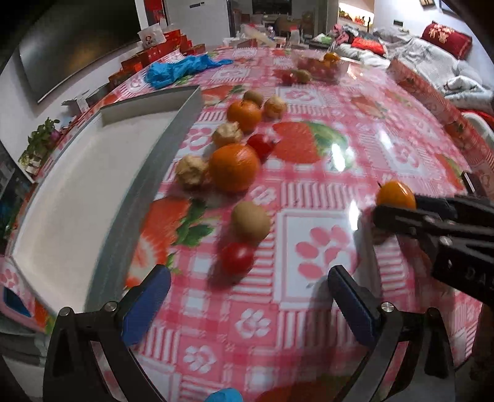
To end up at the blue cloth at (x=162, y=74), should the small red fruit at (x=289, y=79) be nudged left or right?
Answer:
left
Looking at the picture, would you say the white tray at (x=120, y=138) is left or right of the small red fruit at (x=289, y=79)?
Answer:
left
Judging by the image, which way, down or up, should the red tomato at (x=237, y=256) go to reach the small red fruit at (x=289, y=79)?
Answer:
up
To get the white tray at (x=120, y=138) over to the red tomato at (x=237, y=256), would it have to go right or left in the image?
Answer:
right
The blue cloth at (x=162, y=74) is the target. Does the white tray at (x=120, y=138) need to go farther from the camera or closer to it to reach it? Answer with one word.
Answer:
farther
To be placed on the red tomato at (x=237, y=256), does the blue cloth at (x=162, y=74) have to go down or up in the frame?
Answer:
down
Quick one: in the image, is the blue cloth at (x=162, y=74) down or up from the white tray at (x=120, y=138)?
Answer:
up
